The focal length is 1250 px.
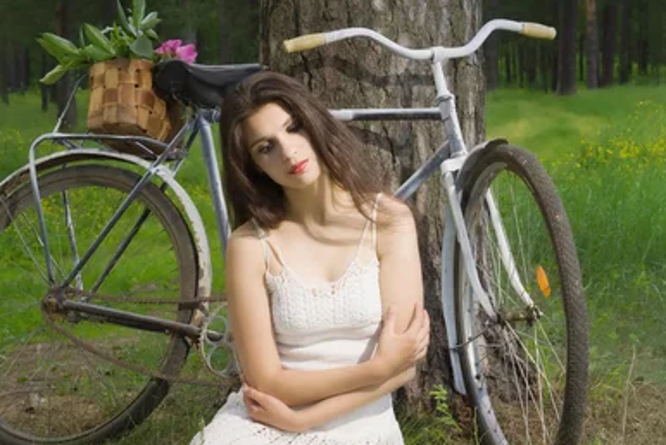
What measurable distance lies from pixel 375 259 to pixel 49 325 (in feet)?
4.73

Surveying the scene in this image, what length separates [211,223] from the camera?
1010 centimetres

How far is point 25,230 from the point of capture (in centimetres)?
427

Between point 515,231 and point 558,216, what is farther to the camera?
point 515,231

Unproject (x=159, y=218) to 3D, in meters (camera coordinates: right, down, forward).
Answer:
(-0.57, -0.01, 4.11)

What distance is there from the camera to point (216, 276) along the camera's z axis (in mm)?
7619

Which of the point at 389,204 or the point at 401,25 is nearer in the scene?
the point at 389,204

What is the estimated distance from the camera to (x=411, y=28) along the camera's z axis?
4081 mm

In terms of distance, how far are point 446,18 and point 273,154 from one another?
121 cm

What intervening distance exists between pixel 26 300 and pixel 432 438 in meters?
1.68

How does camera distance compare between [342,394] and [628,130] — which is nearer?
[342,394]

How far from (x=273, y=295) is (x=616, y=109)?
1507 centimetres

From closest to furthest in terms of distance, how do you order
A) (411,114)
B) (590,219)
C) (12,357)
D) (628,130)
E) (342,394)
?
(342,394), (411,114), (12,357), (590,219), (628,130)

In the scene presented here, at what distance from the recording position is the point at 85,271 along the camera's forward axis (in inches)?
166

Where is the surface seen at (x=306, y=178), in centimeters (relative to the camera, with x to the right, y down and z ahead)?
(-7, -11, 313)

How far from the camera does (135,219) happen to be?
13.7ft

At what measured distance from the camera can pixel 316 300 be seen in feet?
10.3

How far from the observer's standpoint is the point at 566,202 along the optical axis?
7681 mm

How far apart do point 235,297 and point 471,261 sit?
771 mm

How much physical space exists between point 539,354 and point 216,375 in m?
1.01

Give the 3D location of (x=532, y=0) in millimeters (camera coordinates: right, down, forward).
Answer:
(5353, -5957, 33621)

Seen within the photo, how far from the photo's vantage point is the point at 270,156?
3.16 meters

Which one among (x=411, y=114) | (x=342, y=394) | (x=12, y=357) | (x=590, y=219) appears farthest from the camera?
(x=590, y=219)
